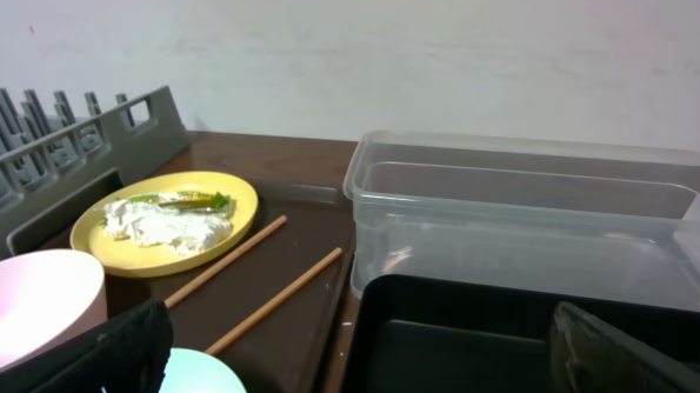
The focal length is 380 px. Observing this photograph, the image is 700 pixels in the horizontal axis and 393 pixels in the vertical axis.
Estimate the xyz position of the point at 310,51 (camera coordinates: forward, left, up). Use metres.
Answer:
(0.567, 0.059, 0.216)

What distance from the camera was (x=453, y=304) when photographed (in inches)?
11.48

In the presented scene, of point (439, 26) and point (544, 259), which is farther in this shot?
point (439, 26)

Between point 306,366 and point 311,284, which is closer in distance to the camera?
point 306,366

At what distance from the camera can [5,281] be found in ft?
0.985

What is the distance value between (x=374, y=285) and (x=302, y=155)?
33.4cm

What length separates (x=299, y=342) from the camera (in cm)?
28.9

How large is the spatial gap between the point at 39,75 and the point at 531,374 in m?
0.886

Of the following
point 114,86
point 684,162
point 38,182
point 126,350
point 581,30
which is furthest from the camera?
point 114,86

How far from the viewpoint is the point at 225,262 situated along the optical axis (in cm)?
36.7

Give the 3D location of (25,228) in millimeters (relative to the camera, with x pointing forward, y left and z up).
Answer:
(374, 318, -32)

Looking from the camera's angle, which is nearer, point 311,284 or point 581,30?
point 311,284

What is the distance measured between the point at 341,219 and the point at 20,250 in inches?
12.51

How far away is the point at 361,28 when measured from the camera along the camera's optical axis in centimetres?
53.7

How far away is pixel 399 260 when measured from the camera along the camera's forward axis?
12.46 inches

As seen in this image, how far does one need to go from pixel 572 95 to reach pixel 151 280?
56.3 cm

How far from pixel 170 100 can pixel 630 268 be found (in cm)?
60.0

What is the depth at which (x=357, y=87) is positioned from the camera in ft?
1.900

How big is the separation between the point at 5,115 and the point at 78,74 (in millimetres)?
133

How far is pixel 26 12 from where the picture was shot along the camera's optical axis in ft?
2.105

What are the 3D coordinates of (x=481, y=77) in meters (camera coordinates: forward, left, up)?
(0.536, -0.187, 0.169)

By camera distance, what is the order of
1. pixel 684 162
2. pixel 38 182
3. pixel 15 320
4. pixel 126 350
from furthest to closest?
pixel 38 182 → pixel 684 162 → pixel 15 320 → pixel 126 350

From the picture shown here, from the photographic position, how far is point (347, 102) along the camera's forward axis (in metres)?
0.594
